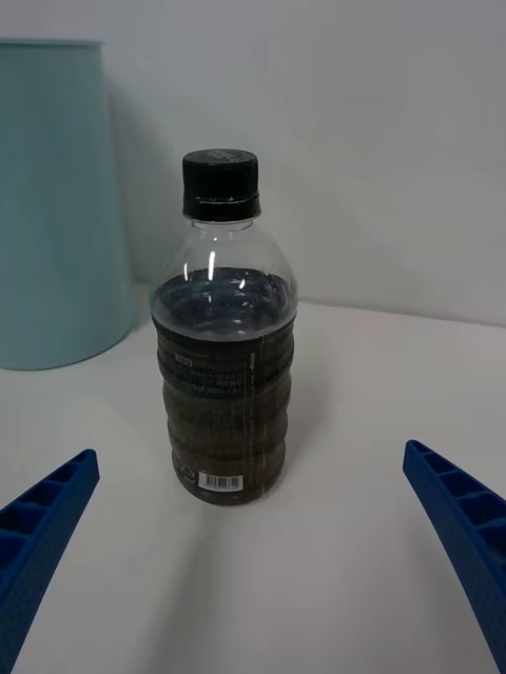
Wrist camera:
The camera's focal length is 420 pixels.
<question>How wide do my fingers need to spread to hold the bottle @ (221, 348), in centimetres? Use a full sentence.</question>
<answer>To grasp the bottle @ (221, 348), the gripper must open about 6.0 centimetres.</answer>
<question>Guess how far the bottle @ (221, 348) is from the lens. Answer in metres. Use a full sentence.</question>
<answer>In this image, the depth of the bottle @ (221, 348) is roughly 0.168 metres.</answer>
